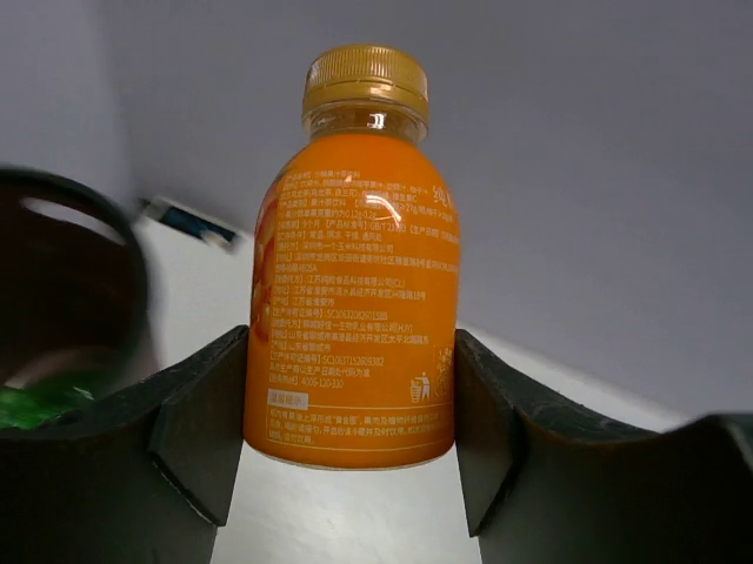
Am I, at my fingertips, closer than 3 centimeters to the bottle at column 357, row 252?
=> No.
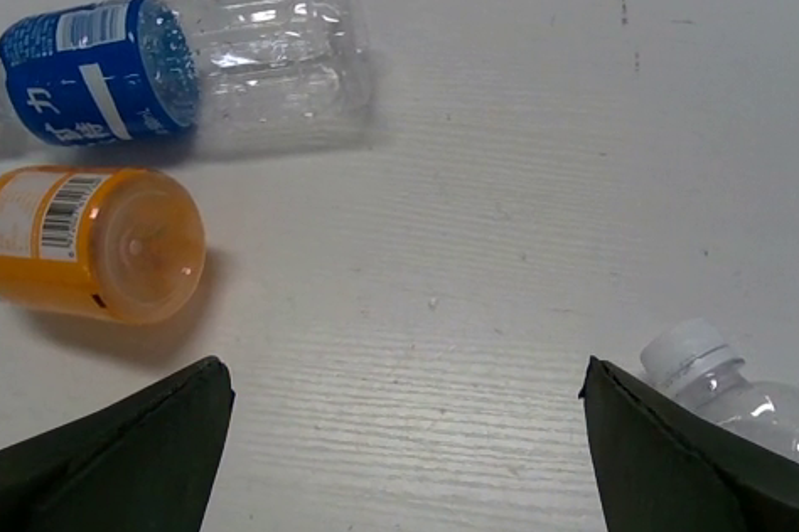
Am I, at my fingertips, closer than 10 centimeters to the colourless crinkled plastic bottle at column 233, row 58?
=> No.
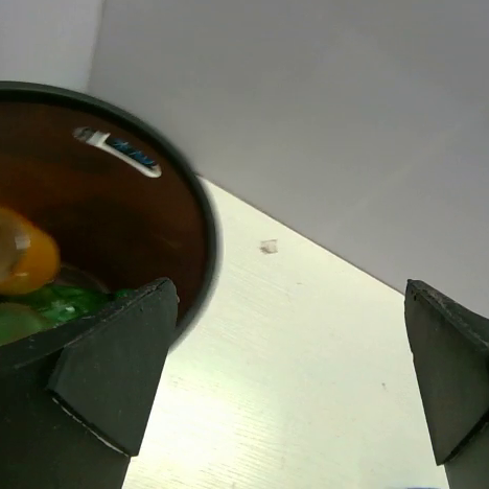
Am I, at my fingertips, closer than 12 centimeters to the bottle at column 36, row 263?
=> No.
